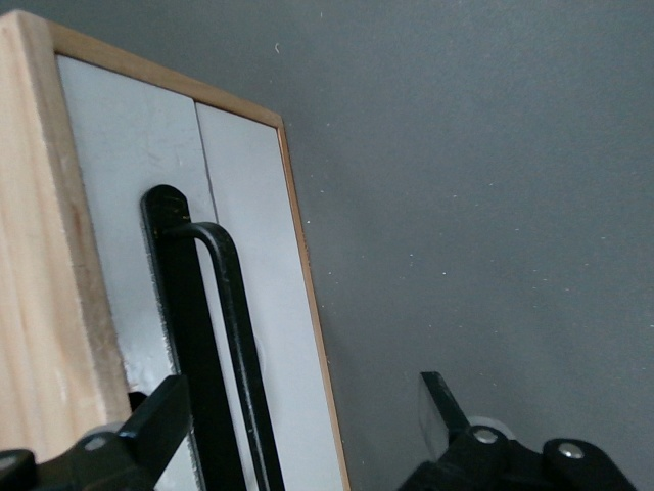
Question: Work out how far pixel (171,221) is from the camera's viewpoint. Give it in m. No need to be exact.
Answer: 0.19

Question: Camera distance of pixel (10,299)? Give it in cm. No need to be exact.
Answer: 16

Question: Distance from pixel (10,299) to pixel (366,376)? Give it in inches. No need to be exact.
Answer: 10

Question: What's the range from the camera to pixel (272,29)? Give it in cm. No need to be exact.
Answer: 33

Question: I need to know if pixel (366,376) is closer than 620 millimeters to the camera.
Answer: yes

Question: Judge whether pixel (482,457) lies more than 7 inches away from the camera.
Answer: no

